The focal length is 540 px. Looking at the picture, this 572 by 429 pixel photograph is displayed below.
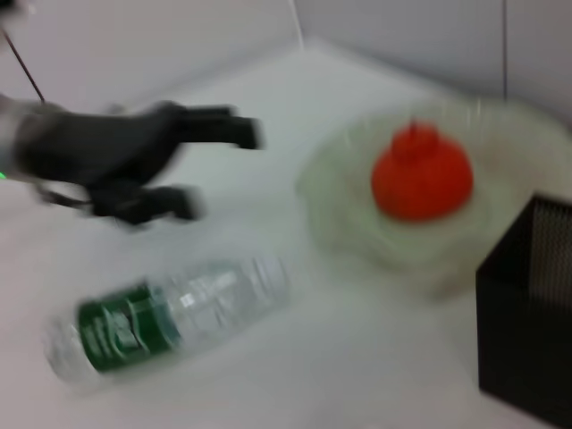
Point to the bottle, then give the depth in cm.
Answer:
[171, 316], 37.8 cm

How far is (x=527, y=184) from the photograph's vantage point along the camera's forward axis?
432mm

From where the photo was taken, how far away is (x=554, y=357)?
0.269 metres

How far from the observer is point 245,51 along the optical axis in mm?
802

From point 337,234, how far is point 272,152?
0.159 meters

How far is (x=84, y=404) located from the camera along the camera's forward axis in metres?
0.383

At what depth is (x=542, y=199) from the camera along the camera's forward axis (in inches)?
11.20

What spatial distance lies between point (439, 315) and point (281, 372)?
11.2 centimetres

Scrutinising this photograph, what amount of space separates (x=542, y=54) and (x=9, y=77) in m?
0.643

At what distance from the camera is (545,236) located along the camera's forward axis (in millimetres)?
294

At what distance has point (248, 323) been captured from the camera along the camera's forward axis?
0.400 m

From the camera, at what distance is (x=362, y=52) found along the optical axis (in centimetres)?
72.5

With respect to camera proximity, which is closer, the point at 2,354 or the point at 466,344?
the point at 466,344

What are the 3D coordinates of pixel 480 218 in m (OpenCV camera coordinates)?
(0.145, 0.002, 0.420)

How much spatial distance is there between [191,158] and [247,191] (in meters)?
0.107

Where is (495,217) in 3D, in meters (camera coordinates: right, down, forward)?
(0.156, 0.001, 0.417)

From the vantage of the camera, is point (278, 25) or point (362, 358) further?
point (278, 25)

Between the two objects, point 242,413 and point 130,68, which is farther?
point 130,68
